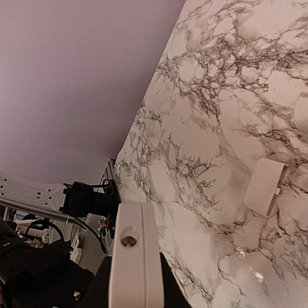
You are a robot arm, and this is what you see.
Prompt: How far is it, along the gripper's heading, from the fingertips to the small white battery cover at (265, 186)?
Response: 93 mm in the pointing direction.

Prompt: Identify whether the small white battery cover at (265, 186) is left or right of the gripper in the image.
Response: It's right for the small white battery cover at (265, 186).

